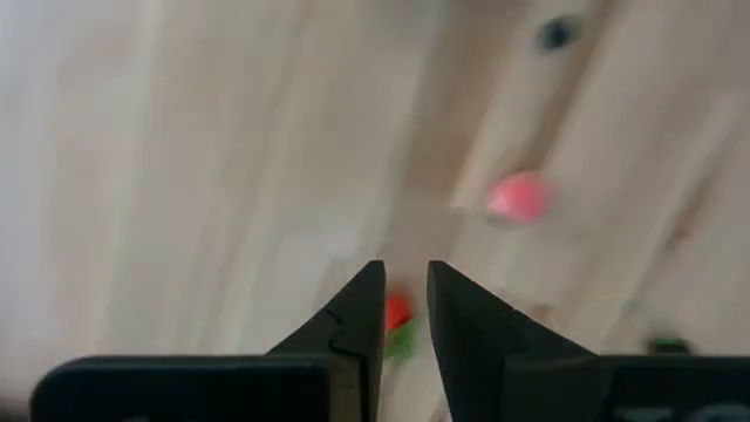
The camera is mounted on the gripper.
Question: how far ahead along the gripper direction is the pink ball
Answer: 11.1 centimetres

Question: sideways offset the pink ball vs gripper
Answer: right by 7.0 centimetres

